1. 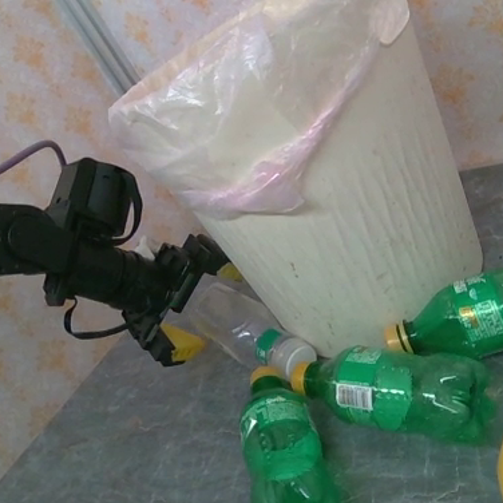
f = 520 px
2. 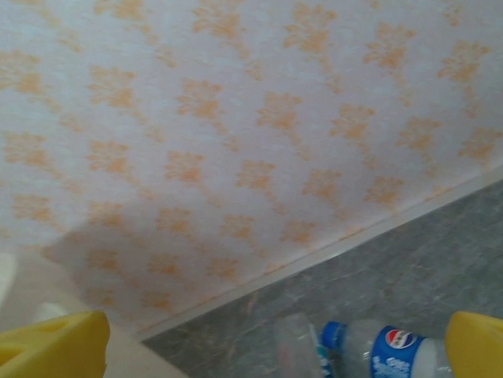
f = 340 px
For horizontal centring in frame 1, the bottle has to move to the left.
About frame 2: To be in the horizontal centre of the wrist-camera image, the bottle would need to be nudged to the left.
